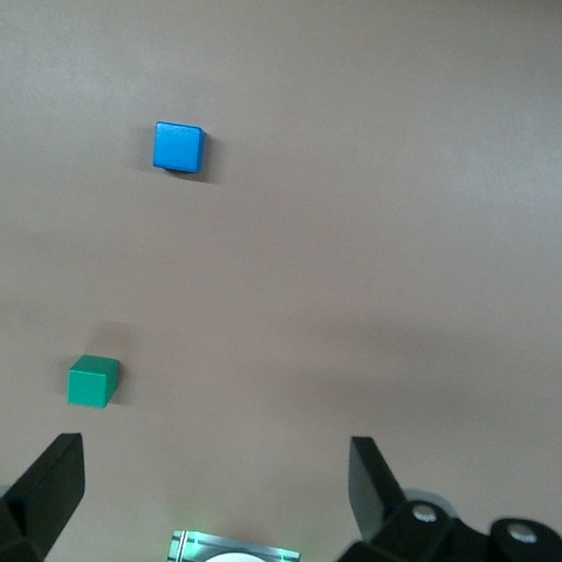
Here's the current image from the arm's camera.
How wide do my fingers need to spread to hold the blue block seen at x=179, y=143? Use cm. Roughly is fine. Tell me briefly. The blue block seen at x=179, y=143 measures 5 cm across.
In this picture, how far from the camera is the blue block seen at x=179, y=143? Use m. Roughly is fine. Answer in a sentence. Relative to the camera, the blue block seen at x=179, y=143 sits at a depth of 0.51 m.
